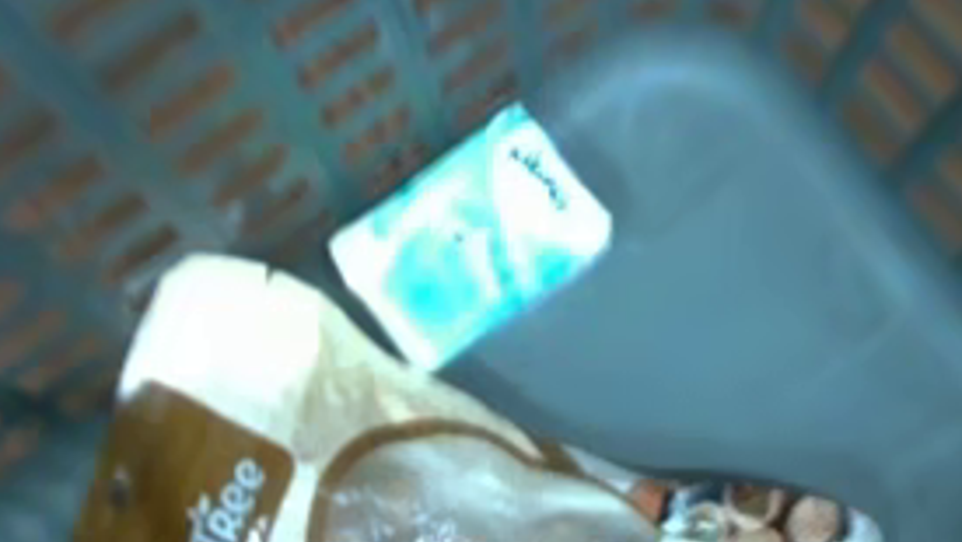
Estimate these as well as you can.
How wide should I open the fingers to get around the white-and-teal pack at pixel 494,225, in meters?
0.052 m
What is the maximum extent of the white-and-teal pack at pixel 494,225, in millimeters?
73 mm
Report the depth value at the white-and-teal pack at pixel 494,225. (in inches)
13.7 in
